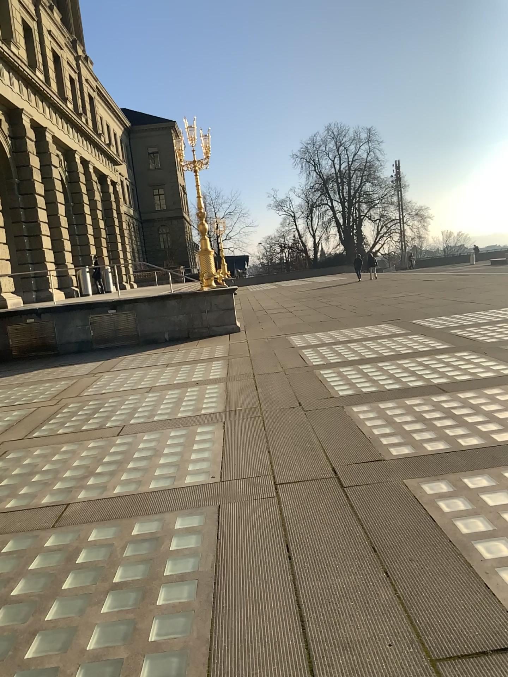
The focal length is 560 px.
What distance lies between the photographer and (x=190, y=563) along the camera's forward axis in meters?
3.03

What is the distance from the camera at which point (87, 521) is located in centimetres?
362

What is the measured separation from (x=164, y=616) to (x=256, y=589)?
444 mm

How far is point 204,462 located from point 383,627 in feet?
7.92

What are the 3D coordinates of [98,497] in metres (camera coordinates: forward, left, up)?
(4.02, 1.11, -1.19)

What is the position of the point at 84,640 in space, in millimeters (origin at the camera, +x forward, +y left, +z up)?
(2467, 738, -1356)

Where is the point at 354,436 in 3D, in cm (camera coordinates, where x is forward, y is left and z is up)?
(471, -85, -88)

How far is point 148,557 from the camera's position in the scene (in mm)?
3125

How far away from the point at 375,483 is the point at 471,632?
1.53 m

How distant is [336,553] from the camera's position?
2943 mm

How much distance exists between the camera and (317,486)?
12.5 ft

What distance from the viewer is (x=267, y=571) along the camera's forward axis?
2832 mm

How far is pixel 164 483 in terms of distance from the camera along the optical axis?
4.20 metres

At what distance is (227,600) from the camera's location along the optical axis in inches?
104

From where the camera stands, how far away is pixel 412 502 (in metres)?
3.39
